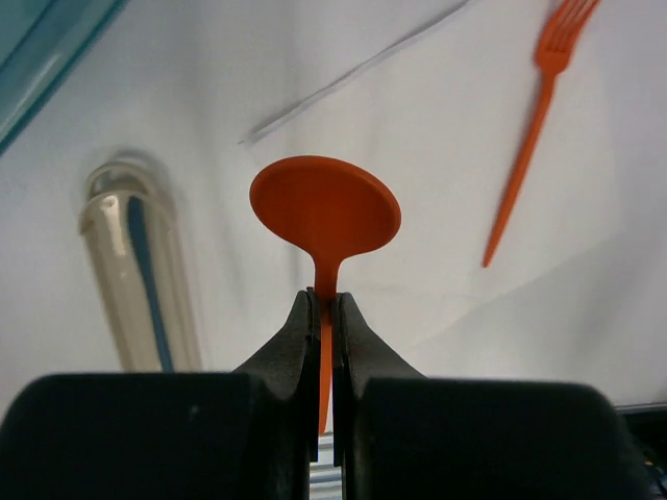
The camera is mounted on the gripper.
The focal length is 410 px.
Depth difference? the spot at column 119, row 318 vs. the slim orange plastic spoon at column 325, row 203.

around 15.1 centimeters

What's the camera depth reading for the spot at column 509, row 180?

around 27.1 centimeters

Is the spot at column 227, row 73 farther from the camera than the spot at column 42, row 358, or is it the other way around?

the spot at column 42, row 358

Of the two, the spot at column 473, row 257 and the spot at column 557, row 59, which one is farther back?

the spot at column 473, row 257

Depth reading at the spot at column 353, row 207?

around 11.7 centimeters

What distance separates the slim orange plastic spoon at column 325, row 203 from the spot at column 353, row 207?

around 0.8 centimeters

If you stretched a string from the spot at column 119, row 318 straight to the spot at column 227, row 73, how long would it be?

around 17.1 centimeters

